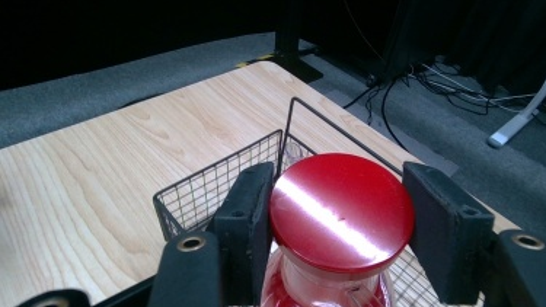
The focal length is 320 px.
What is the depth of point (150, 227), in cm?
32.1
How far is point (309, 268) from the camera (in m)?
0.072
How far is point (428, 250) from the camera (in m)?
0.079
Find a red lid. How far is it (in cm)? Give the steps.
Location: (341, 210)
Opposite edges: (271, 204), (413, 222)
Size in pixels = sqrt((413 - 271)^2 + (222 - 204)^2) = 143 px
True size ≈ 3.6 cm
Depth = focal length * true size / size in pixels = 320 * 3.6 / 143 = 8.1 cm
